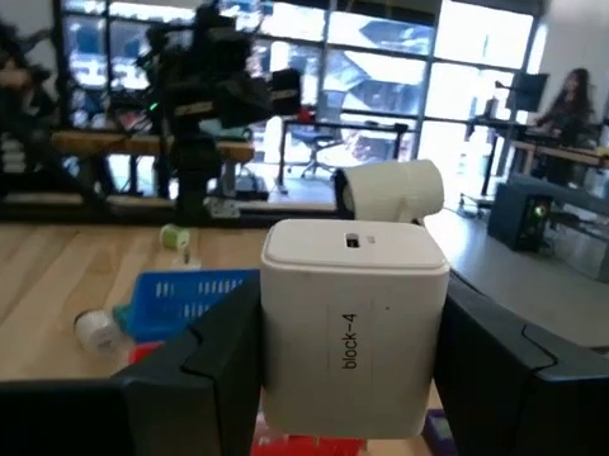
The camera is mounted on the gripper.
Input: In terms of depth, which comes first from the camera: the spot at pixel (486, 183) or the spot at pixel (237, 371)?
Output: spot at pixel (237, 371)
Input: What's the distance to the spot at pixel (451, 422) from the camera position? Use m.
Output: 0.087
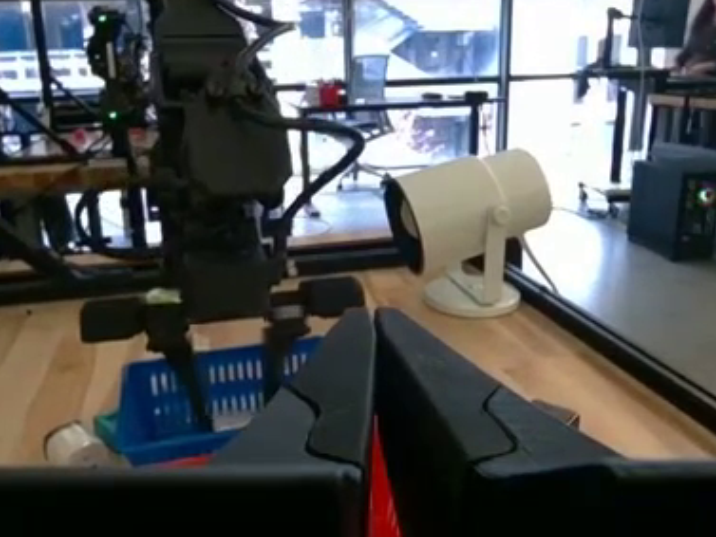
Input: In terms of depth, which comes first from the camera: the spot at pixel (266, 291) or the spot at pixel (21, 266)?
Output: spot at pixel (266, 291)
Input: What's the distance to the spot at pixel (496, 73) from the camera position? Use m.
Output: 4.310
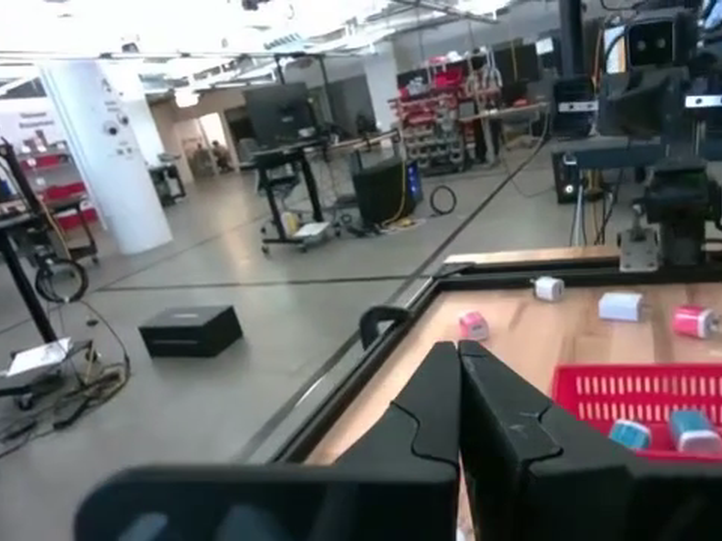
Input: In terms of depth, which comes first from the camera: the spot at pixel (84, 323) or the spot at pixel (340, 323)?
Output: spot at pixel (340, 323)
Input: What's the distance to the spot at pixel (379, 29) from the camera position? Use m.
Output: 5.170
